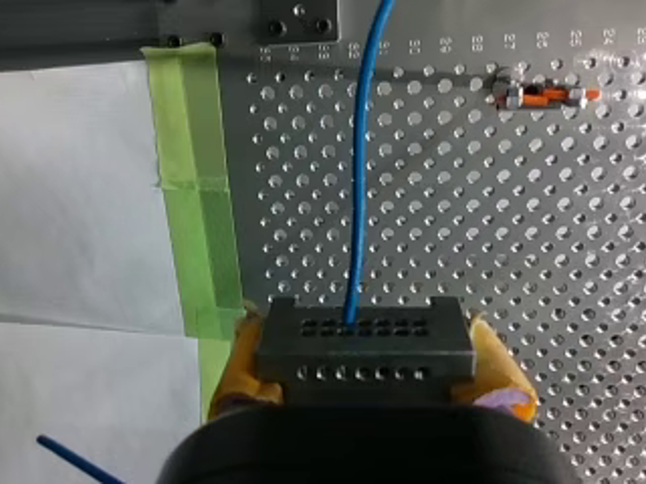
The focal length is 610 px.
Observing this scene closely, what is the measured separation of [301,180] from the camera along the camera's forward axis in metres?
0.437

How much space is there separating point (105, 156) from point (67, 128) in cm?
3.4

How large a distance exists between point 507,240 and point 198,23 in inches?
10.13

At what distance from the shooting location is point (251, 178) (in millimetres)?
442

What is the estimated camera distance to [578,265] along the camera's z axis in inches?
16.38

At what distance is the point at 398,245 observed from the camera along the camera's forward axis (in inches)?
17.24

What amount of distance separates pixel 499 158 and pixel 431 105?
5.8cm

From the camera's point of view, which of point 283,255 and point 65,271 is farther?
point 65,271

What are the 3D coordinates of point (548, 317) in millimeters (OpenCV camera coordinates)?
(163, 55, 431)

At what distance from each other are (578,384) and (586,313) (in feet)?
0.181

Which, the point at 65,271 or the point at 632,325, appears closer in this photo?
the point at 632,325

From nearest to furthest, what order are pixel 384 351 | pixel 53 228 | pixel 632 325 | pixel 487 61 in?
pixel 384 351 < pixel 487 61 < pixel 632 325 < pixel 53 228

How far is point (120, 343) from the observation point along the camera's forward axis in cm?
50.4

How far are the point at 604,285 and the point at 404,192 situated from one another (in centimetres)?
15.4

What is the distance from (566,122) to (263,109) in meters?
0.203

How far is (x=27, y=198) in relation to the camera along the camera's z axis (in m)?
0.482

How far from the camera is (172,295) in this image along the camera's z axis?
0.480 m

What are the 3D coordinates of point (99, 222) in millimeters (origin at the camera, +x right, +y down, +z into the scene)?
(-170, -14, 476)

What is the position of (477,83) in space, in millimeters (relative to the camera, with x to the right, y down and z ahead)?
(101, -103, 396)

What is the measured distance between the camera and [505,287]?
43.2 cm

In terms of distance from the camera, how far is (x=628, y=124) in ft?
1.265

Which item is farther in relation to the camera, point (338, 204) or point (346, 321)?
point (338, 204)

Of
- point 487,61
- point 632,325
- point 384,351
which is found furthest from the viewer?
point 632,325
